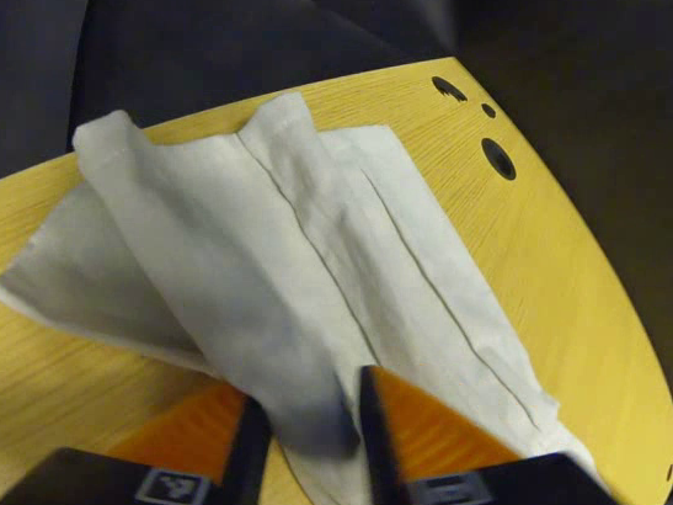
In terms of distance from the camera, does the surface at (x=169, y=88) exceed the white trousers at pixel (x=297, y=248)? -> yes
Work out which of the surface at (x=443, y=203) and the surface at (x=256, y=48) is closer to the camera. -> surface at (x=443, y=203)
Range to the surface at (x=422, y=407), in cm? Digits only. -> 10.7
